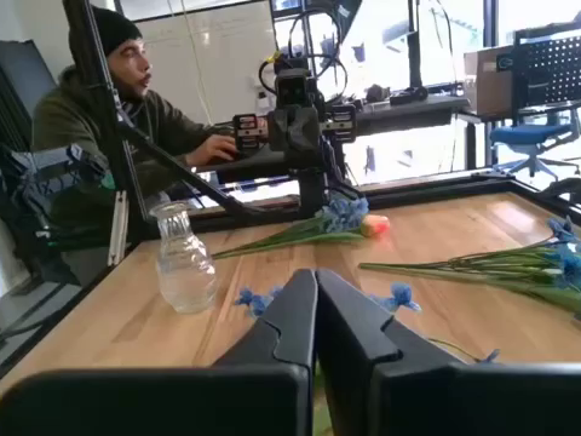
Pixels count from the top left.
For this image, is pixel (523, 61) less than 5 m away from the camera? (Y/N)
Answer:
Y
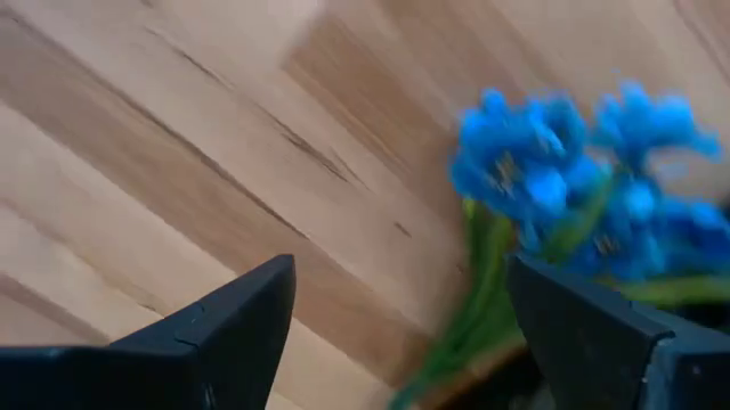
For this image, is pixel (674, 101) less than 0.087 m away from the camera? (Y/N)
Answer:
N
